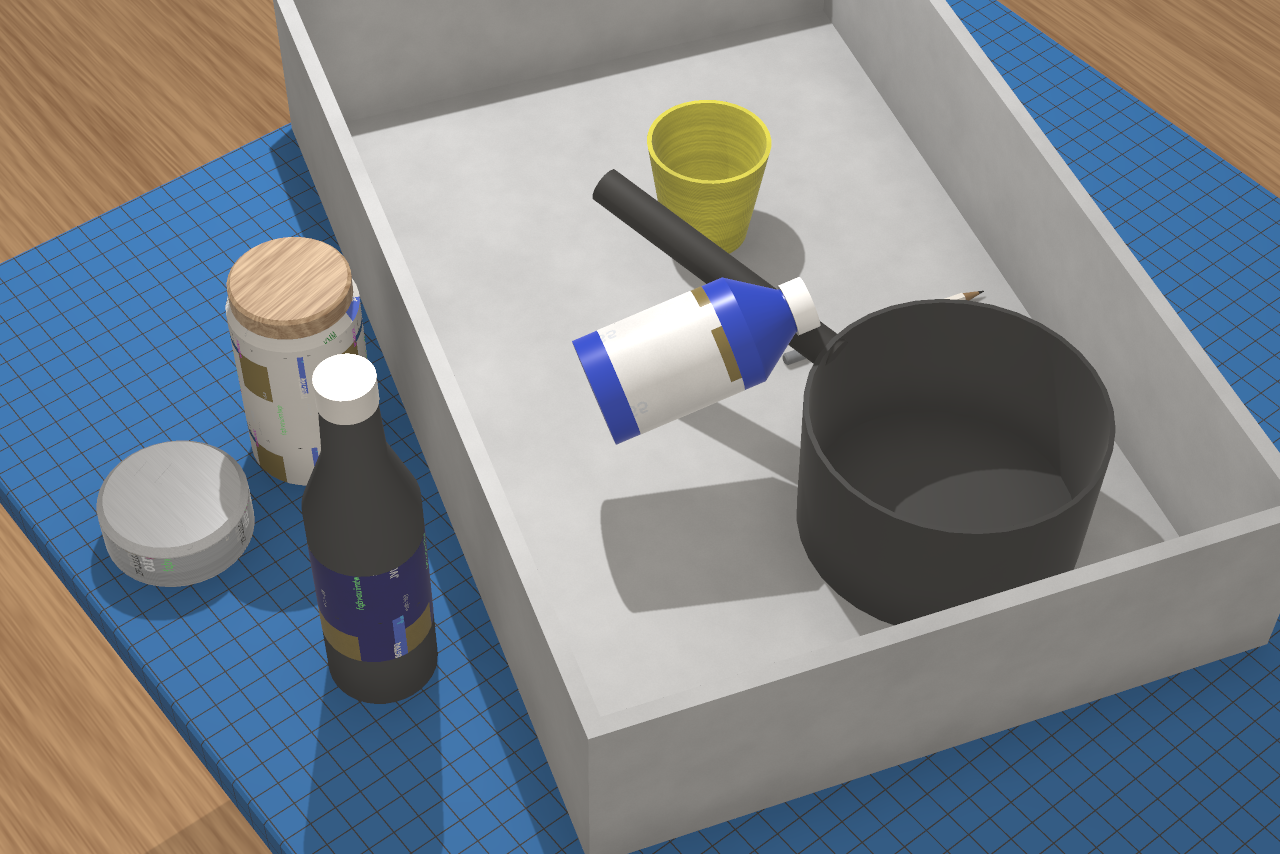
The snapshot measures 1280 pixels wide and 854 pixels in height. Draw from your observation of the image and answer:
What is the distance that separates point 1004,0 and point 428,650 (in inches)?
67.42

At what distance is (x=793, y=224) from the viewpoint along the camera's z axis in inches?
55.33

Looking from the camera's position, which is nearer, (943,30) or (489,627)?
(489,627)

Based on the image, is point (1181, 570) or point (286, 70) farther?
point (286, 70)

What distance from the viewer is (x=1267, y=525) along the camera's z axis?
1.098m

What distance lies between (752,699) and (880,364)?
11.34 inches

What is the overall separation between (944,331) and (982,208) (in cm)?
16.4

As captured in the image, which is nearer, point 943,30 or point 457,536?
point 457,536

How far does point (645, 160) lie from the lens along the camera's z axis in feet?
4.737

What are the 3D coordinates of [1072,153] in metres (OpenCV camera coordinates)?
(0.293, -0.185, 1.458)

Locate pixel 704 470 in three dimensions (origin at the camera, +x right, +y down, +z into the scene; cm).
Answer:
(3.8, 2.6, 126.9)

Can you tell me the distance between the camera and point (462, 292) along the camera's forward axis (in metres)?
1.362

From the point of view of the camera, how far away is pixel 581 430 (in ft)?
4.226

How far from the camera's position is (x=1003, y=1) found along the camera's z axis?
2640 mm

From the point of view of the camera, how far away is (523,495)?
4.118ft

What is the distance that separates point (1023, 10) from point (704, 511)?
5.083 ft

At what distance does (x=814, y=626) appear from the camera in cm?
119.7

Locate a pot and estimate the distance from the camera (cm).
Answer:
(926, 439), 128.2 cm
